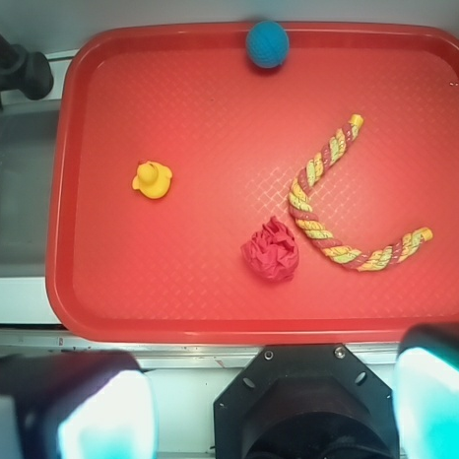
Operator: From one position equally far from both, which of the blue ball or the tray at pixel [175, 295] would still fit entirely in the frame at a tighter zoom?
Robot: The blue ball.
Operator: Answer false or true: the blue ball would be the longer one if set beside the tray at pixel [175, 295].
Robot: False.
